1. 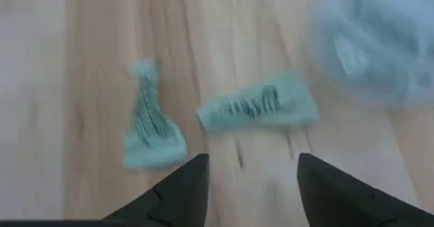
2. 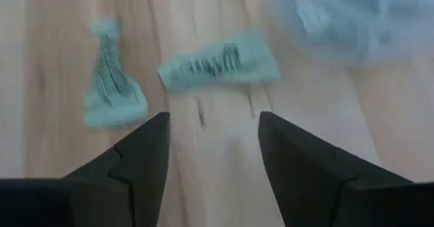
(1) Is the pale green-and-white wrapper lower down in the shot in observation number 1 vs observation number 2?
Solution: Yes
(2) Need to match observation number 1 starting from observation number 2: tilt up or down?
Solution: Up
